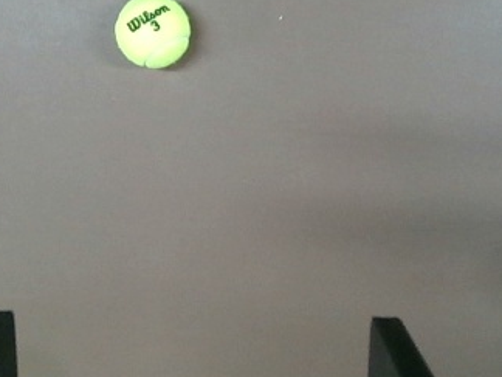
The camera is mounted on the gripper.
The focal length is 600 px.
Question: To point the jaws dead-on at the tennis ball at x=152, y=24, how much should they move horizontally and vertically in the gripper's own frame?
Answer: Left 60 millimeters / up 117 millimeters.

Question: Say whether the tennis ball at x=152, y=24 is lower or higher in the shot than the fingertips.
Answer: Higher.

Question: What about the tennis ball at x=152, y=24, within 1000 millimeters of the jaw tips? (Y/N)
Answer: Y.

